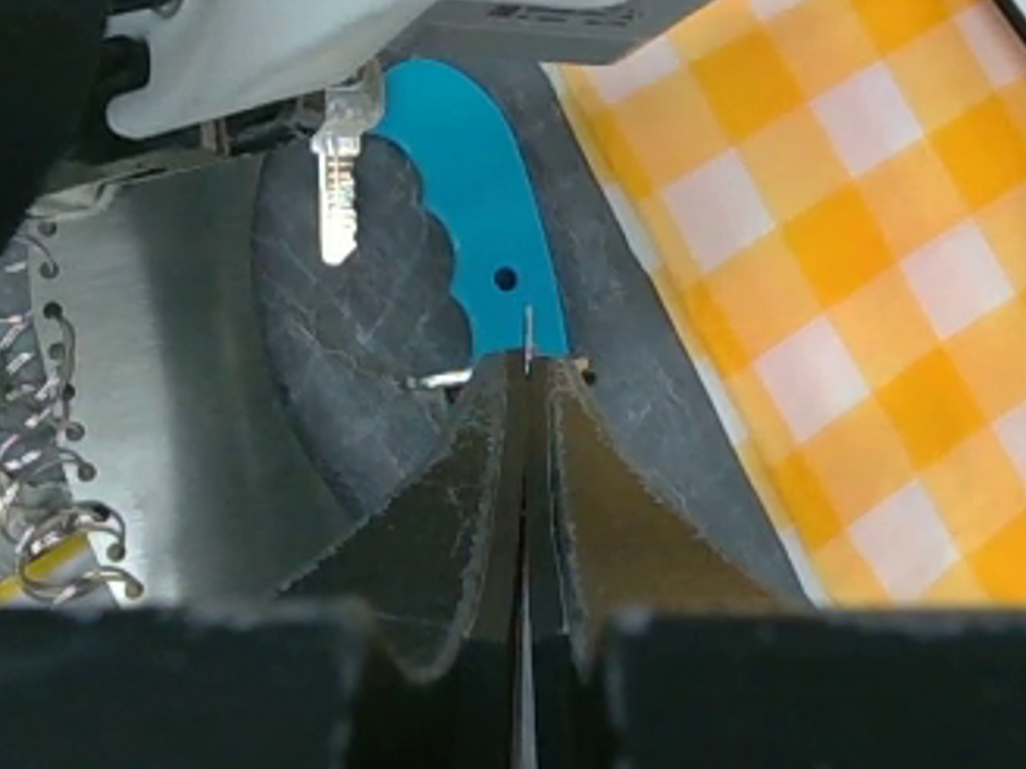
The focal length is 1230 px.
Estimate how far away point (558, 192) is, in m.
0.32
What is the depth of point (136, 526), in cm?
28.6
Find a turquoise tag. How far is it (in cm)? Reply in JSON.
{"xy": [473, 226], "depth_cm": 30.7}
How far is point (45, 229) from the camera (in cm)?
28.6
